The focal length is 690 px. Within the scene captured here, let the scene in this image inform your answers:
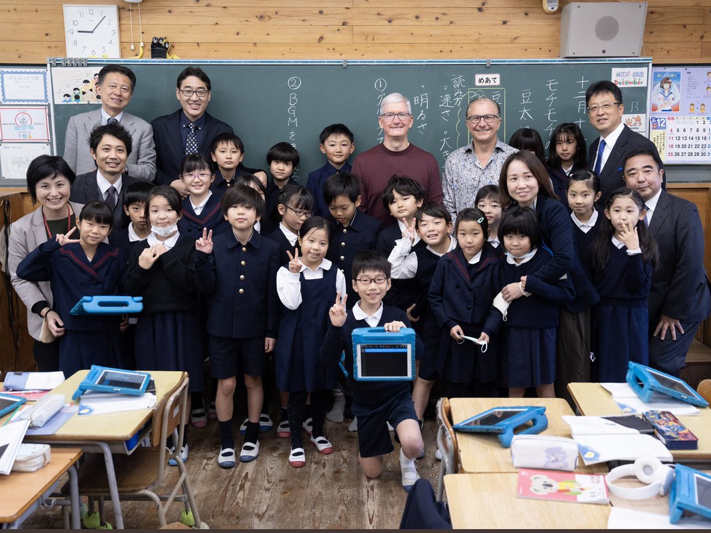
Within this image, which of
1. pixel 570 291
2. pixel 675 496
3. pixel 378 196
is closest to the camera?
pixel 675 496

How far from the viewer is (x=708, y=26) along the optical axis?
15.9 ft

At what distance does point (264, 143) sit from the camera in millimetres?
4494

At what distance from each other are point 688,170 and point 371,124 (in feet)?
7.63

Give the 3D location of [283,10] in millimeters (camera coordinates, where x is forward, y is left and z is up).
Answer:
(4778, 497, 1771)

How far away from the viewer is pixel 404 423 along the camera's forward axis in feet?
9.51

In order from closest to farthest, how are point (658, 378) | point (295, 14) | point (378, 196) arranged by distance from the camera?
1. point (658, 378)
2. point (378, 196)
3. point (295, 14)

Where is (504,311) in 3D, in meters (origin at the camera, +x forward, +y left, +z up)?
(3.17, -0.68, -0.21)

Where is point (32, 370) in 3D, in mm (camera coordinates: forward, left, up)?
(4650, 2162, -698)

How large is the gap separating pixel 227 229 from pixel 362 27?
6.72 feet

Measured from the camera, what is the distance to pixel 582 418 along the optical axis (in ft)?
7.27

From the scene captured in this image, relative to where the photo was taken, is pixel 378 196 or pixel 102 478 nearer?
pixel 102 478

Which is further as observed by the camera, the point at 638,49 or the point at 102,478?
the point at 638,49

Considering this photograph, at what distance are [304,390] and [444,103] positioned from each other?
7.07 feet

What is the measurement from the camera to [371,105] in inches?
176

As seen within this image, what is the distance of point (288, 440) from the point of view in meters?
3.66

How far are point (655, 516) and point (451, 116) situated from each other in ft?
10.5

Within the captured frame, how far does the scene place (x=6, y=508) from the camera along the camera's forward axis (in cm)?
179

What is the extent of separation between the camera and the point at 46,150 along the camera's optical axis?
485cm

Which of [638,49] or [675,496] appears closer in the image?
[675,496]

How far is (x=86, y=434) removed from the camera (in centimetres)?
222

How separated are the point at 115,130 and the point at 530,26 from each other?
2.90 meters

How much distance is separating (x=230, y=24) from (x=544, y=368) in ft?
10.4
